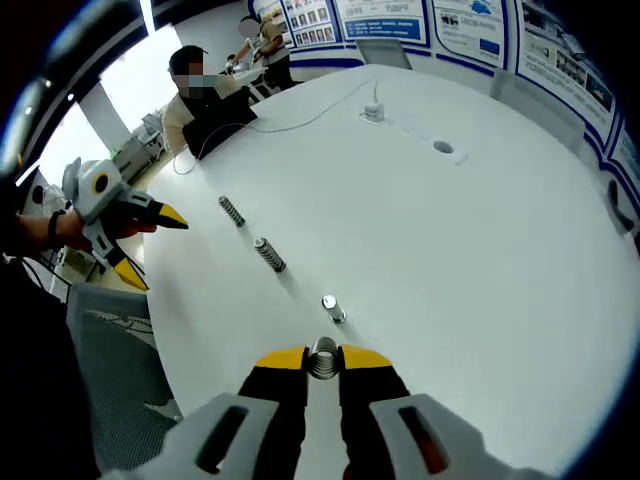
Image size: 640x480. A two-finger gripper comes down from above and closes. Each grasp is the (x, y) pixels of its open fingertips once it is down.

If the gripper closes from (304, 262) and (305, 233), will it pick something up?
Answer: No

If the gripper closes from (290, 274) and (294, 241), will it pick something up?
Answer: No

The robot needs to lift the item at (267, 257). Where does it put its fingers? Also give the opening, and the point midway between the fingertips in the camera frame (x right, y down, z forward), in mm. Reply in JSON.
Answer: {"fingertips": [[269, 270], [273, 244]], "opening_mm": 32, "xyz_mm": [-58, 10, 228]}

